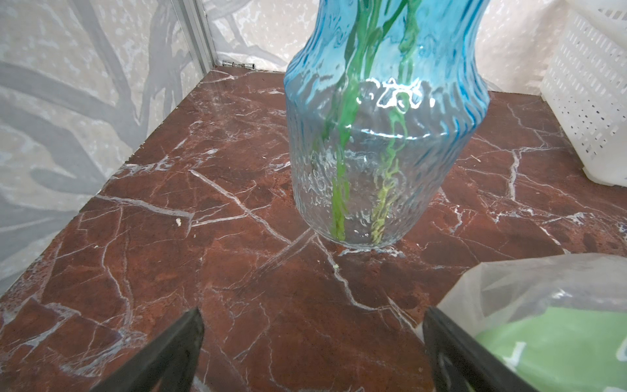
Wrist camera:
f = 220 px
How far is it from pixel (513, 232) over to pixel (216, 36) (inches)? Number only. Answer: 19.5
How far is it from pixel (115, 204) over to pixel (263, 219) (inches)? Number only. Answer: 5.8
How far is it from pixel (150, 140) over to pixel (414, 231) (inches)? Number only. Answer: 12.4
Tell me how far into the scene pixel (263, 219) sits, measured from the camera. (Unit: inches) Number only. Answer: 8.0
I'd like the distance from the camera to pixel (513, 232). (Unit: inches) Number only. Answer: 7.8
